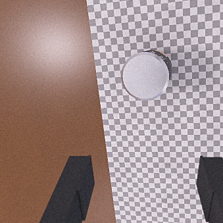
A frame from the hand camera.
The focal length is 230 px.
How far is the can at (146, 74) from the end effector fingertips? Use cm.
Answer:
21.5cm.
